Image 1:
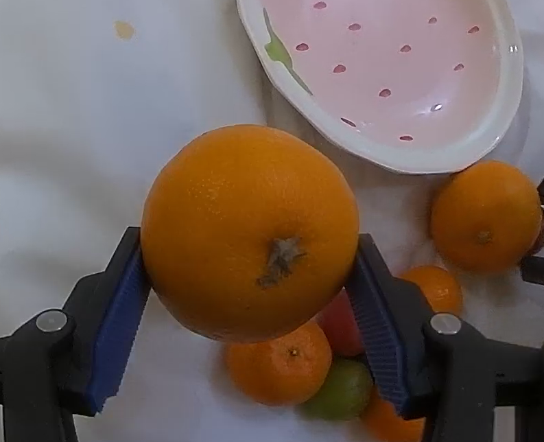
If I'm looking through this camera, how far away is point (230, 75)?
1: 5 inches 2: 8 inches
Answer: 2
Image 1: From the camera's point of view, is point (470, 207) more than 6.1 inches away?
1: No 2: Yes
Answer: 2
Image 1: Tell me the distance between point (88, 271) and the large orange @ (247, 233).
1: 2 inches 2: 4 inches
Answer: 2
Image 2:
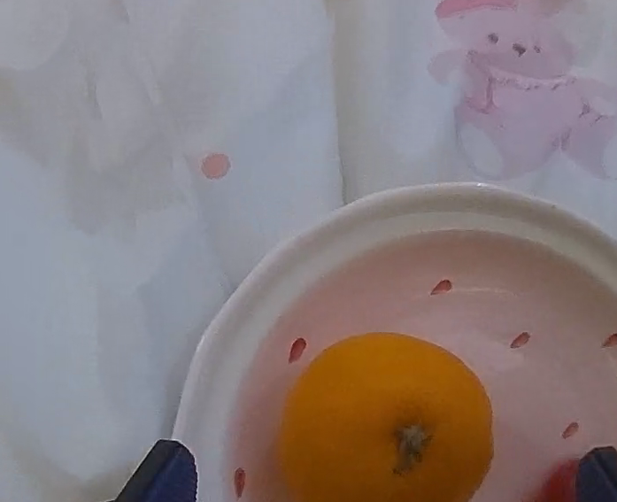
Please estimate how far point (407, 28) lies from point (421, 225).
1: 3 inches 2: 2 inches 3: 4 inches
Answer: 3
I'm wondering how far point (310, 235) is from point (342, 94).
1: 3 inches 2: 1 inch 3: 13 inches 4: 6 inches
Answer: 1
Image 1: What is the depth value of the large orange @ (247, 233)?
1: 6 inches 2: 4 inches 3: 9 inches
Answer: 2
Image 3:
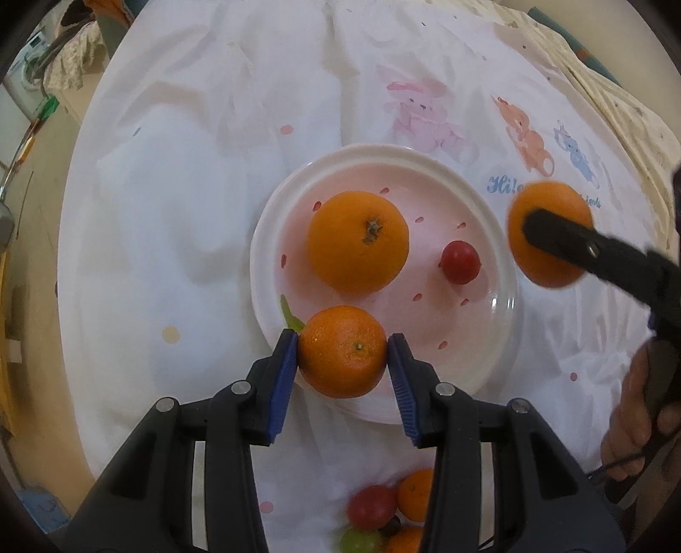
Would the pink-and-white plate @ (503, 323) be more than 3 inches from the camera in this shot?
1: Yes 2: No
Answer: 1
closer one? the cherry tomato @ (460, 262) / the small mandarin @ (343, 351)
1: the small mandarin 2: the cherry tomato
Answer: 1
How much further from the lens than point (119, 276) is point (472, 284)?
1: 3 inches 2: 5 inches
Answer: 1
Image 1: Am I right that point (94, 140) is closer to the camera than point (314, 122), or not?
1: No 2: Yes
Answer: 2
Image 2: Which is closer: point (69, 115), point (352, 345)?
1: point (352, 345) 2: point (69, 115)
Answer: 1
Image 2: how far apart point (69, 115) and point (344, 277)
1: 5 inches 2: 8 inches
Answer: 1
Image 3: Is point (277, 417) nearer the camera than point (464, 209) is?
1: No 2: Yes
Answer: 2
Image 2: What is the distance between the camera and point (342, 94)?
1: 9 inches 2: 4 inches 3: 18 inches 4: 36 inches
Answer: 1
